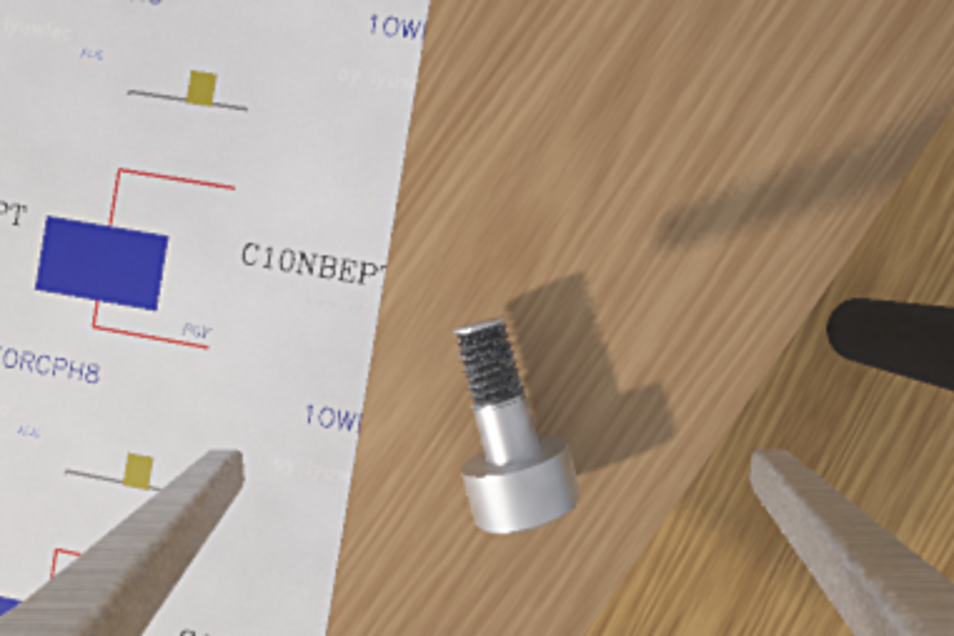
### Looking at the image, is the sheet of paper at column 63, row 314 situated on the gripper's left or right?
Left, as far as I can tell.

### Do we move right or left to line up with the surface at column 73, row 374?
Looks like left.

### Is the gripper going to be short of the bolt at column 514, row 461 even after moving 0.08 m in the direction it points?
No.

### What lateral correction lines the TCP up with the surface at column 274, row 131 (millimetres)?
Probably 69 mm to the left.

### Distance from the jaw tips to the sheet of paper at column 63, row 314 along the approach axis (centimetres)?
Still 8 cm.

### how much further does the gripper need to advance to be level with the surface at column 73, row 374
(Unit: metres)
That'd be 0.08 m.

